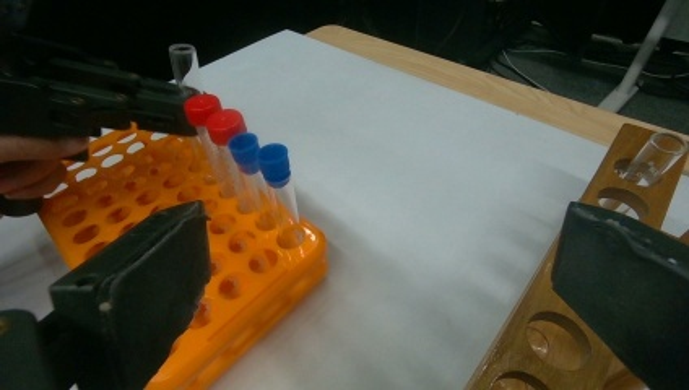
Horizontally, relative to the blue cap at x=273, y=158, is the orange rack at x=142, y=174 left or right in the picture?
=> Left
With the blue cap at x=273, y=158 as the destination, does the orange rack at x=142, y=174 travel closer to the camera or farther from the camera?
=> Closer
